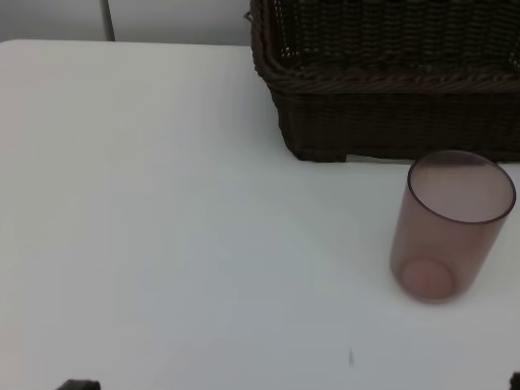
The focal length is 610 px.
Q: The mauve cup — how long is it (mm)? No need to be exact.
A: 105mm
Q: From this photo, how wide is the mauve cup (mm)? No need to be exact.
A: 65mm
